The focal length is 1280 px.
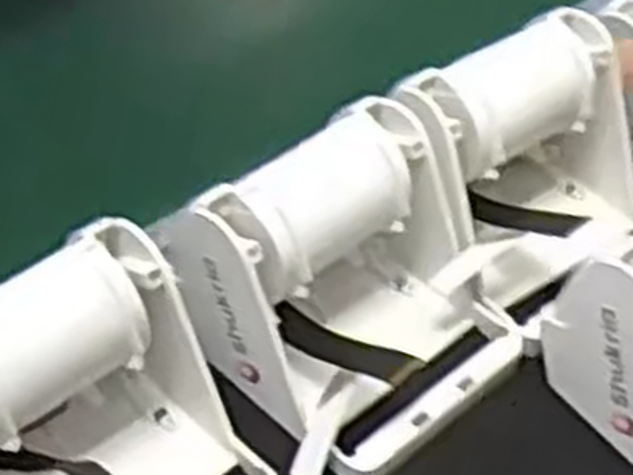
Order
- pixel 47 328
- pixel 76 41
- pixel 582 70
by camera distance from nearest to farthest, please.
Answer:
pixel 47 328
pixel 582 70
pixel 76 41

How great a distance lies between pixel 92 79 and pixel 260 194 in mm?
620

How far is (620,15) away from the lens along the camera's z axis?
61.2 centimetres

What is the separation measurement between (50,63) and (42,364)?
64.4 centimetres

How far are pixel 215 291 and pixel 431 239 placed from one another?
0.09 metres

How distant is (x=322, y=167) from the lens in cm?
43.1

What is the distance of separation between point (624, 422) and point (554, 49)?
14.5cm

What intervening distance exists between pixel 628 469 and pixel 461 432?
0.06 m

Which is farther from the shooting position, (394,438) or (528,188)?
(528,188)

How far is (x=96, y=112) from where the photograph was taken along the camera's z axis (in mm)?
1021

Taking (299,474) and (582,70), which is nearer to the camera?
(299,474)

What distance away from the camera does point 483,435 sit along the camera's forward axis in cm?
44.1

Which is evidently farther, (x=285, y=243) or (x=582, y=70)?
(x=582, y=70)

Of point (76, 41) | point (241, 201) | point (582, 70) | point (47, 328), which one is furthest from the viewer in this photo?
point (76, 41)

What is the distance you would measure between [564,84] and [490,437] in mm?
140

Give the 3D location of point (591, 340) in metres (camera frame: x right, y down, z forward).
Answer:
(0.094, 0.035, 0.437)

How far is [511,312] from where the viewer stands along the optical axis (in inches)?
19.48

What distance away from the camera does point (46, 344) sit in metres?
0.38

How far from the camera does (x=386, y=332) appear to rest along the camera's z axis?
46.9 cm

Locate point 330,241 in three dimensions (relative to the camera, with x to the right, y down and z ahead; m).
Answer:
(0.005, 0.001, 0.433)

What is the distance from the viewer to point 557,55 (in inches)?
19.32

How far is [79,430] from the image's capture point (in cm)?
43.3

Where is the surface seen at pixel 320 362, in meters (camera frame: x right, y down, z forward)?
(0.001, 0.042, 0.431)
